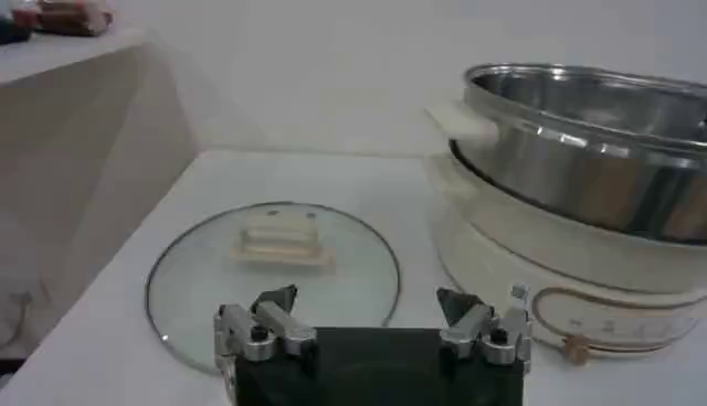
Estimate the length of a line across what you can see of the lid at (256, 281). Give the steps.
Real span ≈ 28.8 cm
Edges: (146, 313), (388, 245)
Span in pixels = √((388 − 146)² + (313 − 245)²) = 251 px
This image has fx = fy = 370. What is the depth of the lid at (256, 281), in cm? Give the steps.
Distance = focal length × real span / span in pixels = 370 × 28.8 / 251 = 42.5 cm
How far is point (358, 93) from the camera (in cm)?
66.2
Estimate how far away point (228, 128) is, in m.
0.704
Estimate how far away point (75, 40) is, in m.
0.482
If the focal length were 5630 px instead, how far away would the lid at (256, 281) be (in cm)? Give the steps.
Distance = focal length × real span / span in pixels = 5630 × 28.8 / 251 = 646.0 cm
